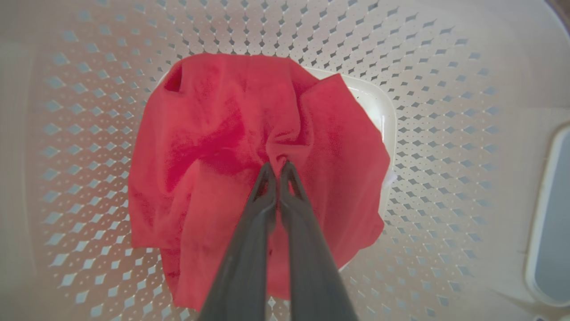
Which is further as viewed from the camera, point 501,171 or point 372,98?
point 372,98

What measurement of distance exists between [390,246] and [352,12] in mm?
218

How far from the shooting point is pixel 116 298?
14.5cm

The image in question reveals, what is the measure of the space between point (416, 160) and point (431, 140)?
2.6 cm

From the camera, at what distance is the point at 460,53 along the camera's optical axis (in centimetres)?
13.9

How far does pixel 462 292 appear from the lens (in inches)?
6.05

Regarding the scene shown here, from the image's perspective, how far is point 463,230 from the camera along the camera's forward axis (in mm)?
166

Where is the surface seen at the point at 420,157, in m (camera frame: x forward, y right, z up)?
(0.214, 0.134, -0.001)

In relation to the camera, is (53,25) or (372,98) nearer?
(53,25)

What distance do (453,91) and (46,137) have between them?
268mm

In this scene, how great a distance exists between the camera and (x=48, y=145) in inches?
4.47

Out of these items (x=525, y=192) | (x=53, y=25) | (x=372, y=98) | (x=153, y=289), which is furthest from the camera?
(x=372, y=98)

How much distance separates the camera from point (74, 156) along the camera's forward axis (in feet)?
0.427

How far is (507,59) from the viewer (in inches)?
4.87

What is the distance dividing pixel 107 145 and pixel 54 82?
2.17 inches

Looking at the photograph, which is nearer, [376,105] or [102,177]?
[102,177]

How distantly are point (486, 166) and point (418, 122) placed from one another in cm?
7.1

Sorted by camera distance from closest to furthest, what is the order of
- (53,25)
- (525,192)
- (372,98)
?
(53,25), (525,192), (372,98)

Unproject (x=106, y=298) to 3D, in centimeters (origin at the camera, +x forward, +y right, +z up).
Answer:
(14.0, -11.8, -9.5)

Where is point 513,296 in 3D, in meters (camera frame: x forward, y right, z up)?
(0.127, 0.143, -0.087)

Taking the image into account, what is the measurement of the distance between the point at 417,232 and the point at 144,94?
27.0cm

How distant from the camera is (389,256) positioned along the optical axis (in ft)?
0.727

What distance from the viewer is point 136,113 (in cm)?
17.2
